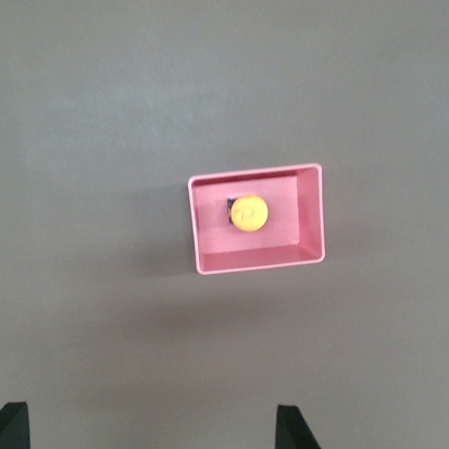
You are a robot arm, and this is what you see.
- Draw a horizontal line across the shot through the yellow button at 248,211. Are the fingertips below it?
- Yes.
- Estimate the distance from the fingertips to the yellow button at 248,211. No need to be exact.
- 31 cm in a straight line.
